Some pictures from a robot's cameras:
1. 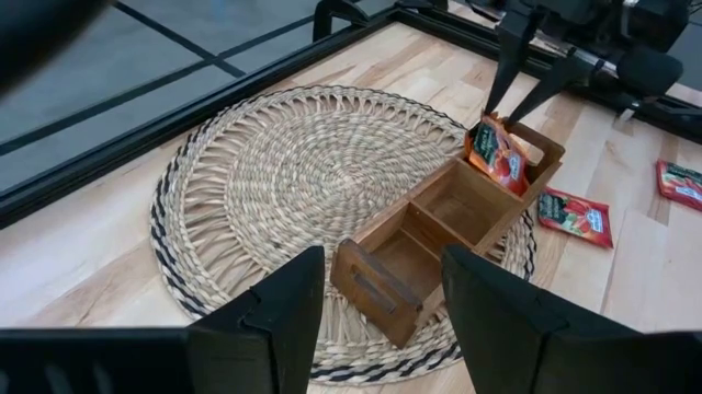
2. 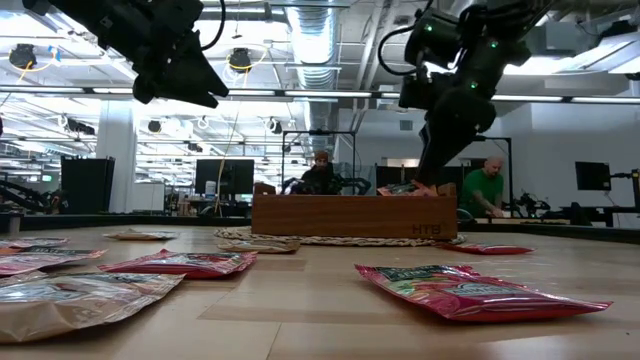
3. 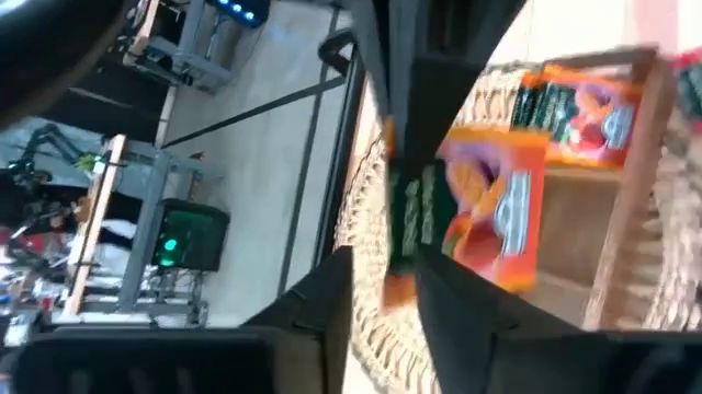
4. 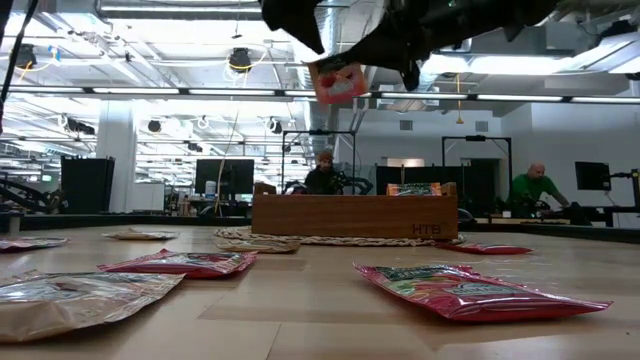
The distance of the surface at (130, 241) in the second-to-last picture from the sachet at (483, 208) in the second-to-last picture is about 2928mm.
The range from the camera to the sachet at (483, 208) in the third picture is 129mm.
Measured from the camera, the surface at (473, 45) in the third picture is 106mm away.
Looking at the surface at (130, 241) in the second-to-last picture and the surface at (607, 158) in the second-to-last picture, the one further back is the surface at (130, 241) in the second-to-last picture.
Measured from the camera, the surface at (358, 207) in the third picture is 476mm away.
